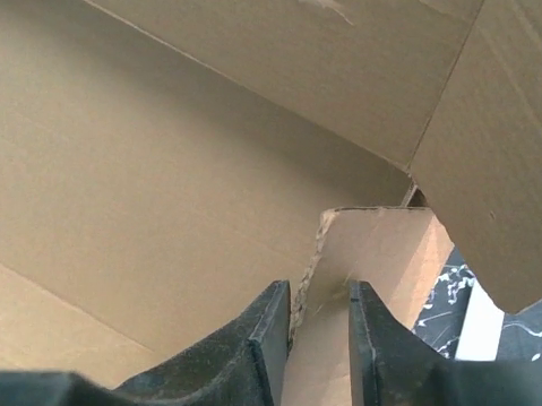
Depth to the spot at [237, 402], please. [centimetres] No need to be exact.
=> 8 centimetres
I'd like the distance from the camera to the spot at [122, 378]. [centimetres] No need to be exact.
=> 29 centimetres
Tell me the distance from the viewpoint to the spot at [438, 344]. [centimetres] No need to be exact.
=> 32 centimetres
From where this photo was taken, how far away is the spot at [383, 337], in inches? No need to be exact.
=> 4 inches
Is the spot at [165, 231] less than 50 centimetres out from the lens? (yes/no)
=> Yes
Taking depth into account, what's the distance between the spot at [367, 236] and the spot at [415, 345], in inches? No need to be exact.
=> 2 inches
